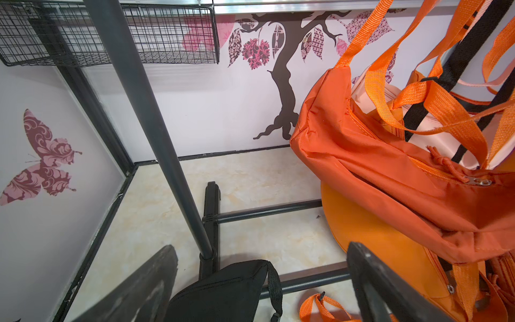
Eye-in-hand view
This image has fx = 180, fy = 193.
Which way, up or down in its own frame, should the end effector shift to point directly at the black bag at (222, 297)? down
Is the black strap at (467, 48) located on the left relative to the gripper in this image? nope
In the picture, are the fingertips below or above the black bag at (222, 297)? above
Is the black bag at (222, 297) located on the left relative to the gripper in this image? yep
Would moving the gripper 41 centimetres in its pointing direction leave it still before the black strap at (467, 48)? nope
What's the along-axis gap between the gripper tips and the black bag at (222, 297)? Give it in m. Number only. 0.10
